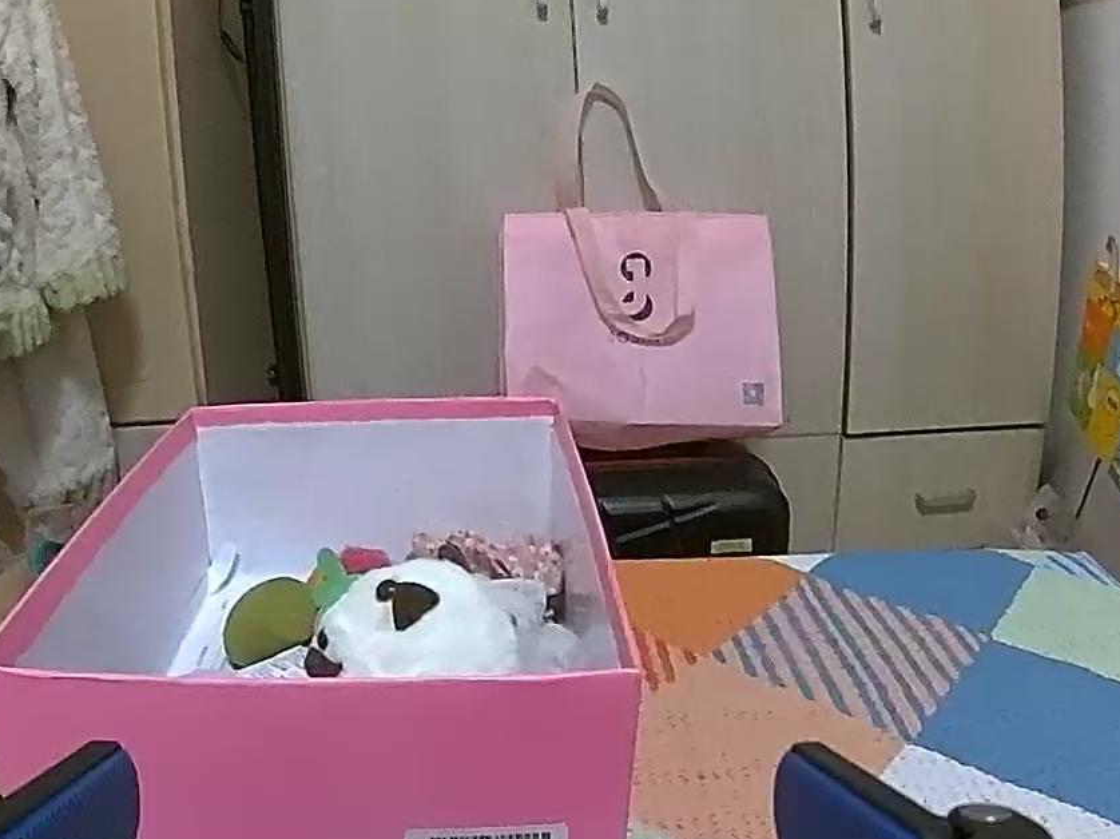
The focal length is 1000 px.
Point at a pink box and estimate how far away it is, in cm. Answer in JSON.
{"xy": [304, 812], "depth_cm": 28.7}
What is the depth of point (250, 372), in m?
1.45
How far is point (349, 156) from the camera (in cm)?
112.4
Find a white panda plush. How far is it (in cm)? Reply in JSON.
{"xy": [416, 619], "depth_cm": 35.7}
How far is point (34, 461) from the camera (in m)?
1.26
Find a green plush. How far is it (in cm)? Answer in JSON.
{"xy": [274, 619], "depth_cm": 46.2}
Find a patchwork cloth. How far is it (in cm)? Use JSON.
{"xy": [1017, 680], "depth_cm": 43.3}
